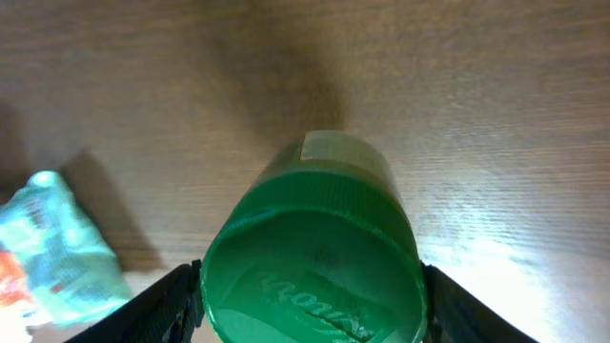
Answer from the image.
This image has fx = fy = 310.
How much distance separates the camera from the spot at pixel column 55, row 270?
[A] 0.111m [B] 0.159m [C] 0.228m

C

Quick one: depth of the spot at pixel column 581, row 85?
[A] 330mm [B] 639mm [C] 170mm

C

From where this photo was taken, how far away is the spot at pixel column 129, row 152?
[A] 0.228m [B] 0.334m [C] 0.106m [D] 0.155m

A

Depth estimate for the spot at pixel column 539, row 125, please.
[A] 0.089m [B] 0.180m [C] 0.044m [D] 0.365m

B

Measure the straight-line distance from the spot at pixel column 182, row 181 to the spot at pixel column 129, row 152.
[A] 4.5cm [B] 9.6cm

A

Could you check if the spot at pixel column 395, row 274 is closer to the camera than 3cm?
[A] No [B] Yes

A

